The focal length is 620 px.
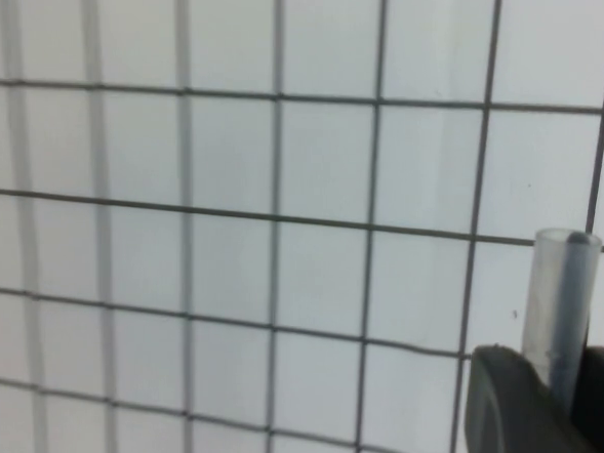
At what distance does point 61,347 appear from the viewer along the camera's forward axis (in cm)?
43.2

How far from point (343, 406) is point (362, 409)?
0.040 ft

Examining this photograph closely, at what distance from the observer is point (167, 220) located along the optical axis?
15.45 inches

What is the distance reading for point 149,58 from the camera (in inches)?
15.09

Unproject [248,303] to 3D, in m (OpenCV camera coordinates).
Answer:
(-0.034, 0.049, 0.388)

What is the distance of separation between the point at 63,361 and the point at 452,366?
264mm

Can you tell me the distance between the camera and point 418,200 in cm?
35.3

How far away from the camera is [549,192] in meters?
0.333

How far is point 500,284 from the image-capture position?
1.132ft

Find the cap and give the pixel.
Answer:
(560, 304)

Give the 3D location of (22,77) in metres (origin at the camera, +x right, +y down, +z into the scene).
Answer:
(-0.184, -0.098, 0.411)

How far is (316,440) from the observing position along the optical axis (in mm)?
389

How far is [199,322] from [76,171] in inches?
5.02

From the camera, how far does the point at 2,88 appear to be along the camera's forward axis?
41.8 centimetres

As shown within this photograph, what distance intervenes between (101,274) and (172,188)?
0.080m
